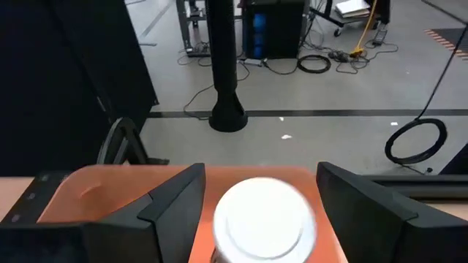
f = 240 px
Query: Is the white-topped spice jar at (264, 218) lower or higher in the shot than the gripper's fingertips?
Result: Lower
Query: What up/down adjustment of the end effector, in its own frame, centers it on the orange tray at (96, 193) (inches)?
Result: Down 2.0 inches
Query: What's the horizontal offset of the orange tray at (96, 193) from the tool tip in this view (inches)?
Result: Left 4.7 inches
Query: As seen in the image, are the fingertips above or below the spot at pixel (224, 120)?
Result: Below
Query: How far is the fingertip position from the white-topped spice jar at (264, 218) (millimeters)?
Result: 19 millimeters
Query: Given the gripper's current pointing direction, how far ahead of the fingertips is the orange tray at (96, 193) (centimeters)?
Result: 6.0 centimeters
